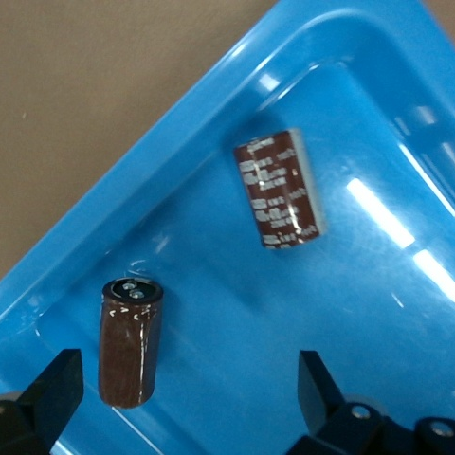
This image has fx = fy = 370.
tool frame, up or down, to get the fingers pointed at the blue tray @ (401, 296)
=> Up.
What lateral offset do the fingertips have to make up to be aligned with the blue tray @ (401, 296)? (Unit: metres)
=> Right 0.104 metres.
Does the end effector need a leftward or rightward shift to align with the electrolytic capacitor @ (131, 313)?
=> Left.
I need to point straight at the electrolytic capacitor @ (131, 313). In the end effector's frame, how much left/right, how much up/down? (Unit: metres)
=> Left 0.028 metres, up 0.024 metres.
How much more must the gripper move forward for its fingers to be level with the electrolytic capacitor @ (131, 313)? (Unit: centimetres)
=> 0.8 centimetres.
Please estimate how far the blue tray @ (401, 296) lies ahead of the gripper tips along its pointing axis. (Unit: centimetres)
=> 2.1 centimetres.
